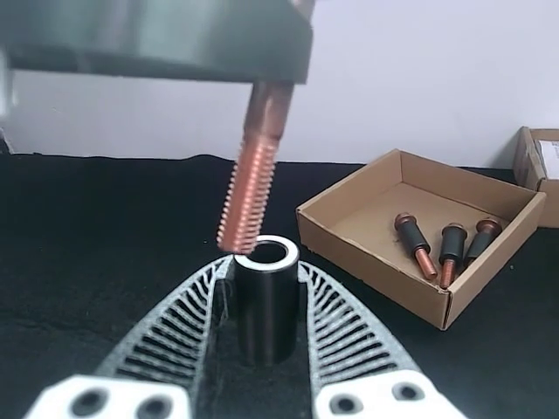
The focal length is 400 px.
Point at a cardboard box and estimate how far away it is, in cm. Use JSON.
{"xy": [346, 223], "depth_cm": 41.0}
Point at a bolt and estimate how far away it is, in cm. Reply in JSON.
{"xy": [410, 235], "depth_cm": 35.4}
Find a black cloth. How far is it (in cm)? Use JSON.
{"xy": [101, 235], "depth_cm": 47.1}
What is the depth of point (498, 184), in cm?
36.7
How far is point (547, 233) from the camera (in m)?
0.36
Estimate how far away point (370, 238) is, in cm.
38.7
